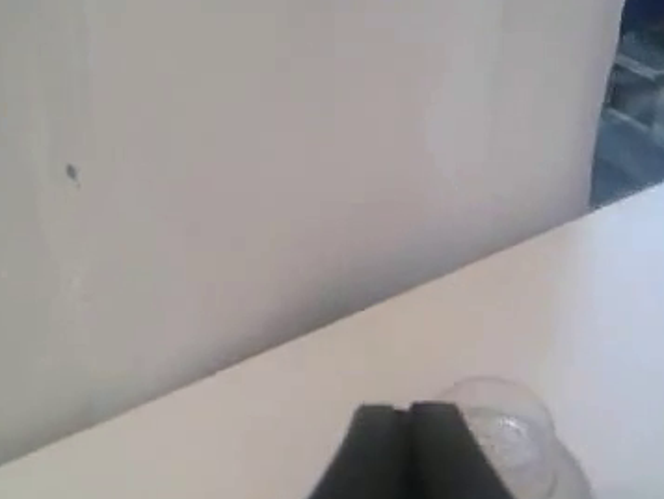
Can you see whether pixel column 47, row 302 or pixel column 588, row 317 is farther from the camera? Reply in plain English.
Comparing pixel column 588, row 317 and pixel column 47, row 302, the more distant object is pixel column 588, row 317.
Of pixel column 462, row 202 and pixel column 30, row 445, which is a longer way from the camera? Reply in plain English.
Of pixel column 462, row 202 and pixel column 30, row 445, the more remote from the camera is pixel column 462, row 202.
What's the z-distance of pixel column 198, row 19 from the camera? In cm, please. Reply in plain English.
Pixel column 198, row 19 sits 48.0 centimetres from the camera.
What's the distance from my viewpoint to pixel column 473, row 108? In cm, please. Reply in plain English.
Pixel column 473, row 108 appears at a camera distance of 63.8 centimetres.
Between pixel column 198, row 19 and pixel column 588, row 317, how far is it? In cm, please. Reply in plain English.
Pixel column 588, row 317 and pixel column 198, row 19 sit about 34.8 centimetres from each other.
If you stretched a string from pixel column 462, row 202 straight to pixel column 473, row 108, how long would it be? In cm, please. Reply in plain English.
Going straight from pixel column 462, row 202 to pixel column 473, row 108 covers 7.9 centimetres.
Any idea how far pixel column 47, row 302 is from pixel column 30, row 445? In cm, please. Reply in plain English.
Pixel column 30, row 445 lies at a distance from pixel column 47, row 302 of about 9.9 centimetres.
Does pixel column 477, row 261 sit beyond the 32 centimetres mark from the camera? Write 1 for yes and 0 for no.
1
